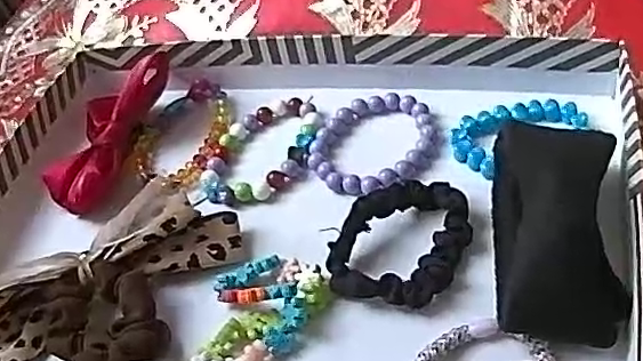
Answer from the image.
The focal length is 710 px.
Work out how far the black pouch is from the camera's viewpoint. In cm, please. 25.2 cm
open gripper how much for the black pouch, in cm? 4.4 cm
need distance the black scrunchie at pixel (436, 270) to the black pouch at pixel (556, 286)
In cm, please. 5.4 cm
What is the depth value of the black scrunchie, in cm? 28.9 cm
